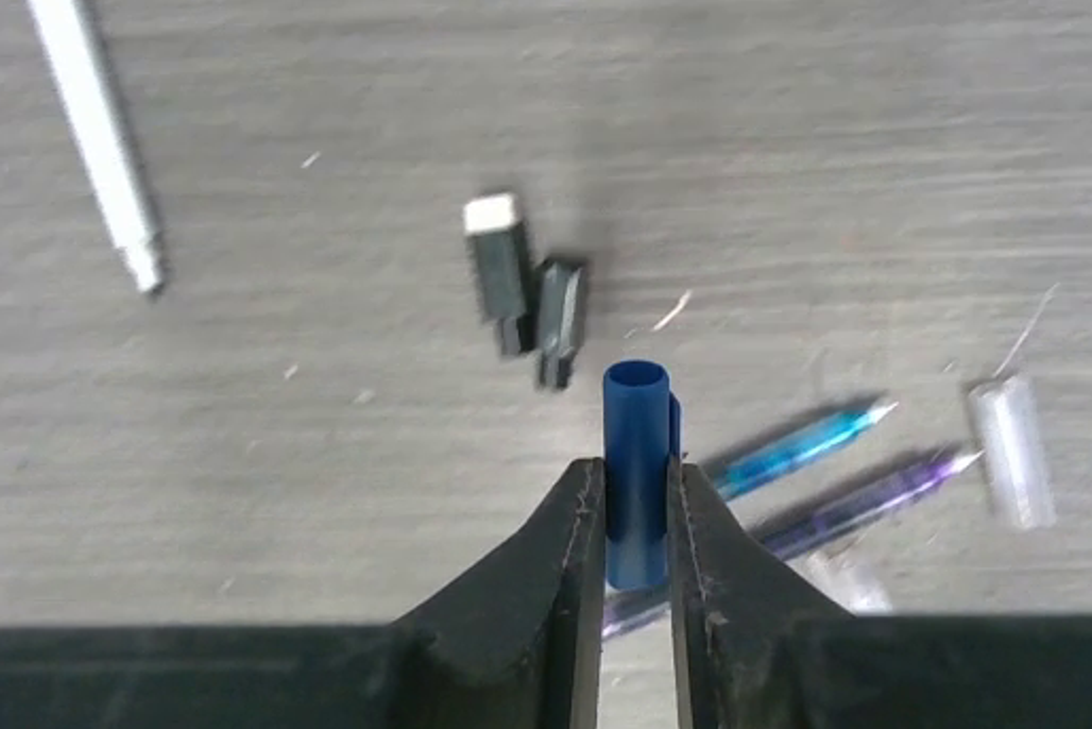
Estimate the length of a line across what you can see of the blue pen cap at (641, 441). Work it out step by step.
Physical span: about 4.1 cm
Edge pixels: (641, 362), (641, 587)
Span in pixels = 587 - 362 = 225 px
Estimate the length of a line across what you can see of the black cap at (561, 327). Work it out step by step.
Physical span: about 3.5 cm
Edge pixels: (561, 258), (561, 390)
Span in pixels = 390 - 258 = 132 px
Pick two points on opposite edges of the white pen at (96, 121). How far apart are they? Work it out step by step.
Physical span: about 1.3 cm
Edge pixels: (72, 130), (122, 113)
Span in pixels = sqrt((122 - 72)^2 + (130 - 113)^2) = 53 px
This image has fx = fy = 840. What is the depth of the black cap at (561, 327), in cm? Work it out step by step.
Depth = focal length * physical span / span in pixels = 840 * 3.5 / 132 = 22.3 cm
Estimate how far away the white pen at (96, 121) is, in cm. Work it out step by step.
Depth = focal length * physical span / span in pixels = 840 * 1.3 / 53 = 20.6 cm
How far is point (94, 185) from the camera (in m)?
0.219
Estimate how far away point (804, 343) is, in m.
0.222
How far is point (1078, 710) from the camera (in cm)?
3.2
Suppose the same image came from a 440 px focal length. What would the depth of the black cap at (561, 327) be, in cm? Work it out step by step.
Depth = focal length * physical span / span in pixels = 440 * 3.5 / 132 = 11.7 cm
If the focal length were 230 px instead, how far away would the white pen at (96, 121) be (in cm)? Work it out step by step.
Depth = focal length * physical span / span in pixels = 230 * 1.3 / 53 = 5.6 cm
